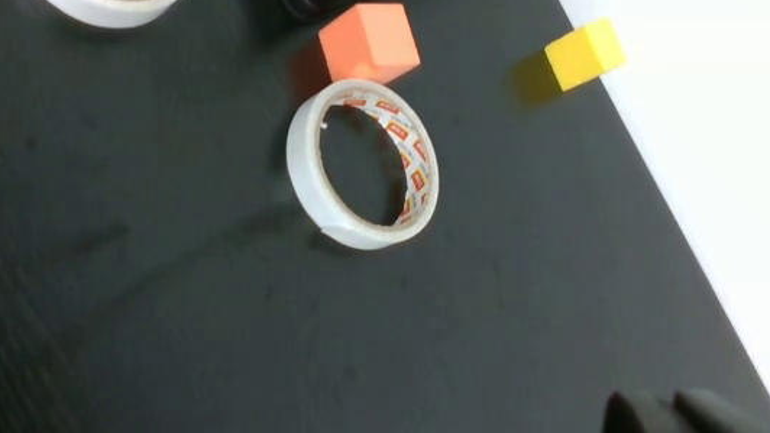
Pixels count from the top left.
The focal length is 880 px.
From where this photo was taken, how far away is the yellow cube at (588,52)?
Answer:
Depth: 61.9 cm.
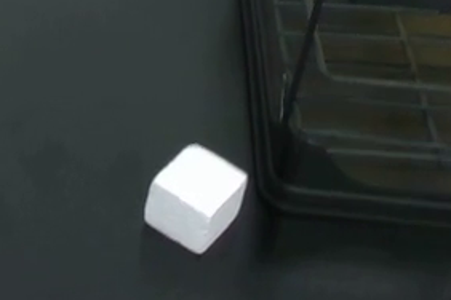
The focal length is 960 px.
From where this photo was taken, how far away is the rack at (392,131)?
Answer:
Depth: 51.8 cm.
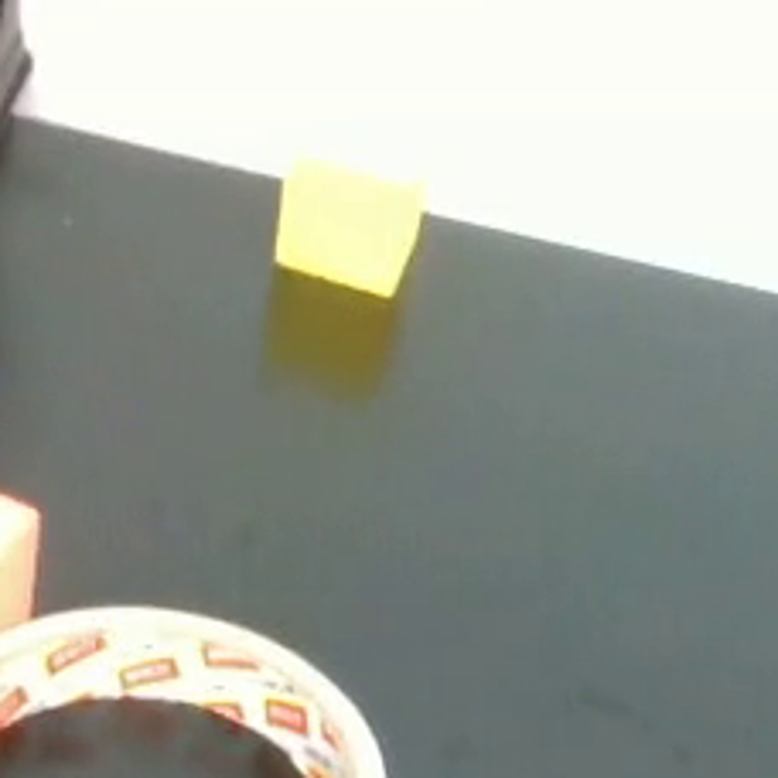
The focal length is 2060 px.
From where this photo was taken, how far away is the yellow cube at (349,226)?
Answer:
Depth: 58.8 cm.
